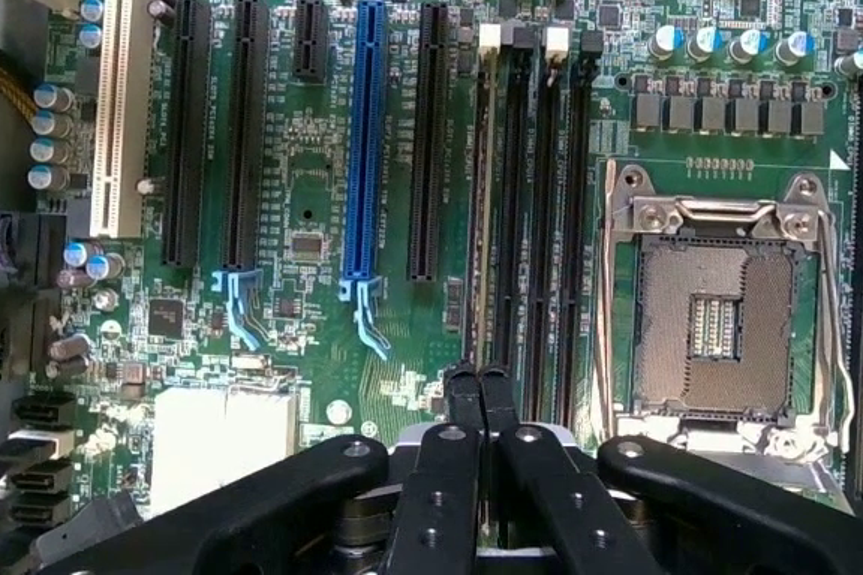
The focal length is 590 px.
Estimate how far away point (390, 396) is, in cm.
19.6
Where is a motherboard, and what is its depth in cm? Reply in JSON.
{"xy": [523, 122], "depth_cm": 19.2}
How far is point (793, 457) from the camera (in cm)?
18.5
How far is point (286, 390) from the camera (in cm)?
19.8
